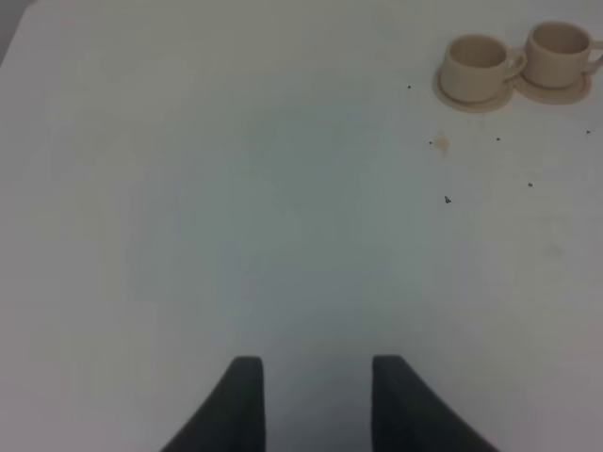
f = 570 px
Operator: Give the pixel coordinates of any cups. (Use "None" if it's out of view.)
Robot: (476, 66)
Operator: Quick one: depth of the spot at (21, 104)?
Robot: The camera is 54.0 cm from the spot at (21, 104).
